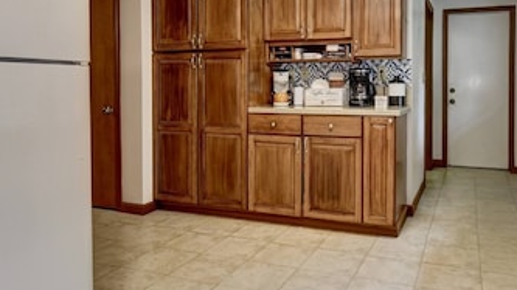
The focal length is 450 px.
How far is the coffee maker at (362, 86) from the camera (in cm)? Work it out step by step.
Endpoints: (360, 65), (362, 107)
Physical size ≈ 35.8 cm
Size in the image = √((362 − 360)² + (107 − 65)²) = 42 px
Distance from the camera = focal length × physical size ÷ size in the image = 450 × 35.8 ÷ 42 = 383.6 cm
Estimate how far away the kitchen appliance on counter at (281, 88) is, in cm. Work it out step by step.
Endpoints: (281, 70), (282, 106)
Physical size ≈ 32.0 cm
Size in the image = √((282 − 281)² + (106 − 70)²) = 36 px
Distance from the camera = focal length × physical size ÷ size in the image = 450 × 32.0 ÷ 36 = 400.0 cm
